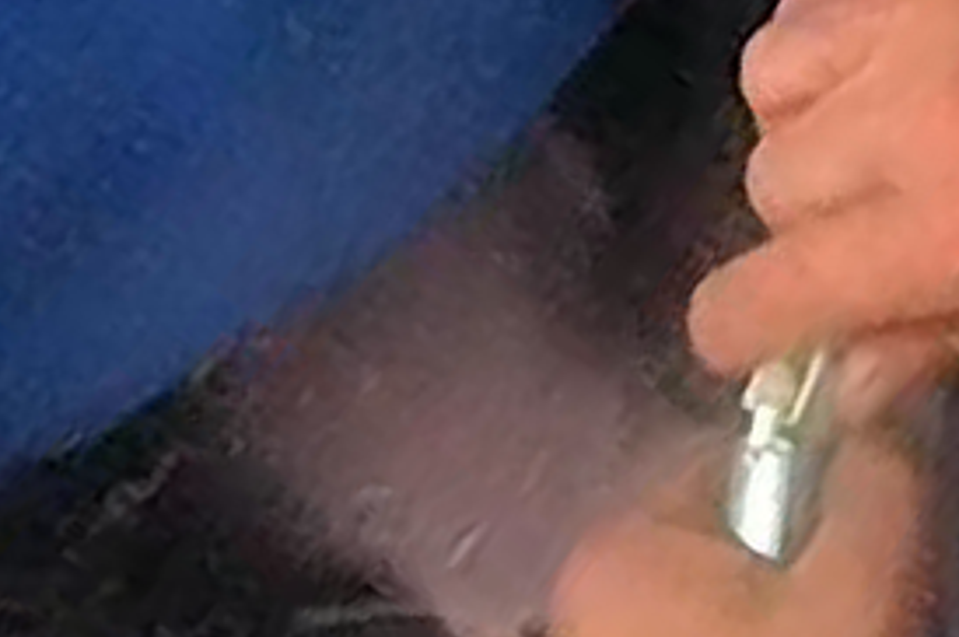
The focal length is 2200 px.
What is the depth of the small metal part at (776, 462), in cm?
41.9
